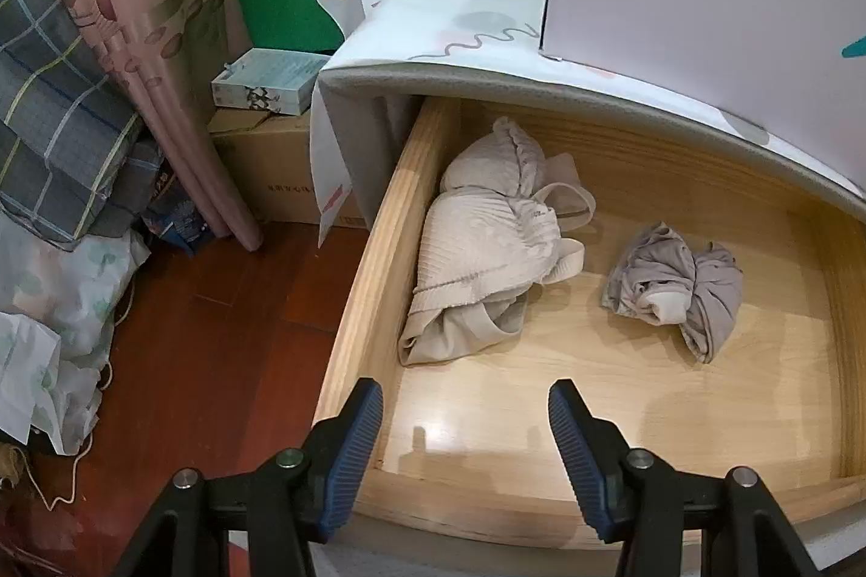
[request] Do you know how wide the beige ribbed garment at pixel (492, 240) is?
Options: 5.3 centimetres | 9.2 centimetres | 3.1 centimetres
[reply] 9.2 centimetres
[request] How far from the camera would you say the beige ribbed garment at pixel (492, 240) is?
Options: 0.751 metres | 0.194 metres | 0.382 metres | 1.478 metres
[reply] 0.194 metres
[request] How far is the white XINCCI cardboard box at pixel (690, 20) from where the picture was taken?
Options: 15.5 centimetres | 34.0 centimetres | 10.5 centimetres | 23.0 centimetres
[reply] 10.5 centimetres
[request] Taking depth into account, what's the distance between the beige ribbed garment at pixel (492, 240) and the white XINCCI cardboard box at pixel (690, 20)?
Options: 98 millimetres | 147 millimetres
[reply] 147 millimetres
